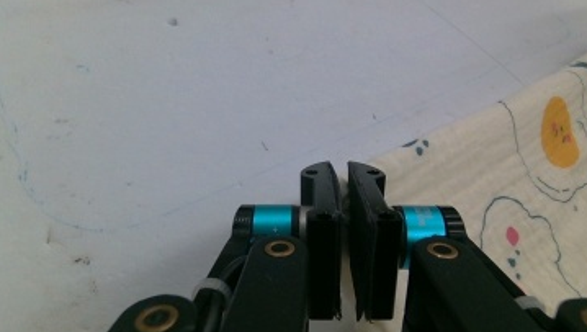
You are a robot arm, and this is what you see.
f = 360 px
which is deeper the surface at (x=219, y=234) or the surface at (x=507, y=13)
The surface at (x=507, y=13).
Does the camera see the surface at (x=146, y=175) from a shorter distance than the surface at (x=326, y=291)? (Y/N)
N.
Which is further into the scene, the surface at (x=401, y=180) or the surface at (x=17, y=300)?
The surface at (x=401, y=180).
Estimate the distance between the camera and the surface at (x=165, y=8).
21.7 cm.
